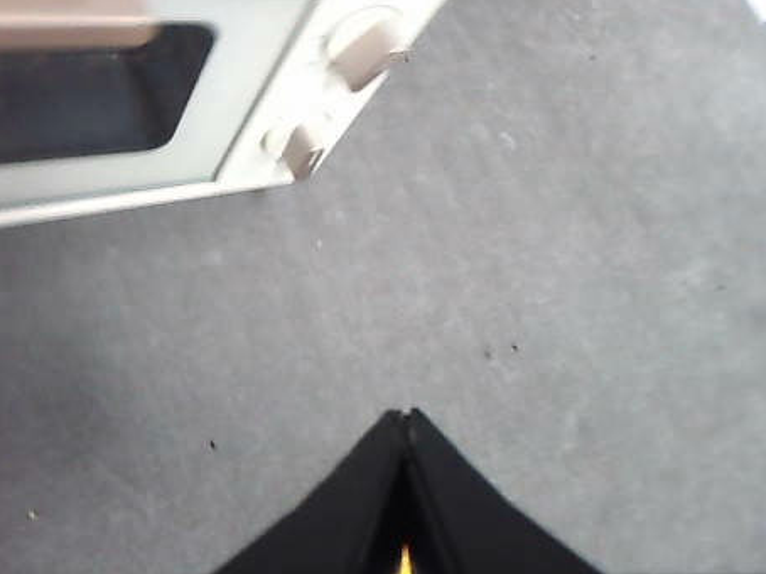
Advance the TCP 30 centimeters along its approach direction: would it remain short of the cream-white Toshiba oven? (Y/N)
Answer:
N.
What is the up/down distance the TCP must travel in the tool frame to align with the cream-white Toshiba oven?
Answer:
Up by 5.7 centimeters.
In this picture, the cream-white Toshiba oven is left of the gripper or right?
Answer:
Left.
